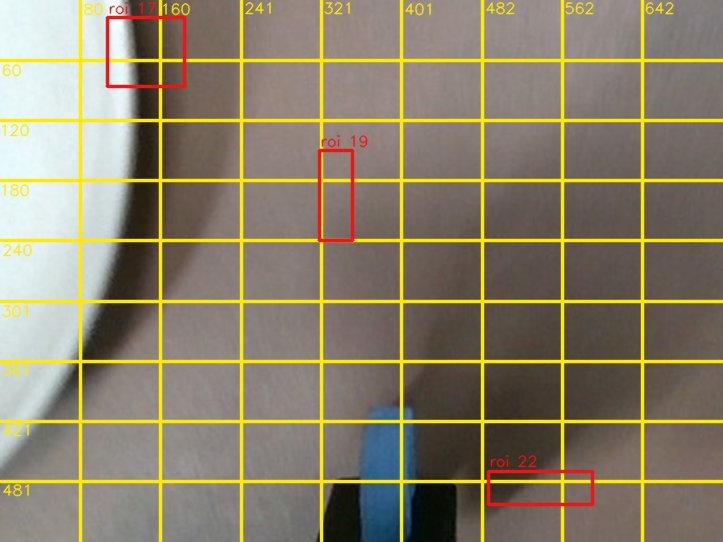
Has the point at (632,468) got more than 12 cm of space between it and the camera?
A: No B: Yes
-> B
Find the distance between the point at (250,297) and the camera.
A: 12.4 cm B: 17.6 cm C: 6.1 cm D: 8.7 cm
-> B
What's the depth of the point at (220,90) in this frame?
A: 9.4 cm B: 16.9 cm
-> B
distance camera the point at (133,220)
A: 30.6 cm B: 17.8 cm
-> B
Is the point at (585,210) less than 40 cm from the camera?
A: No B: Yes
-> B
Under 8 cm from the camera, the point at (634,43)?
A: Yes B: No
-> B
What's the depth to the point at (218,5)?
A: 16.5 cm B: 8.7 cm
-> A
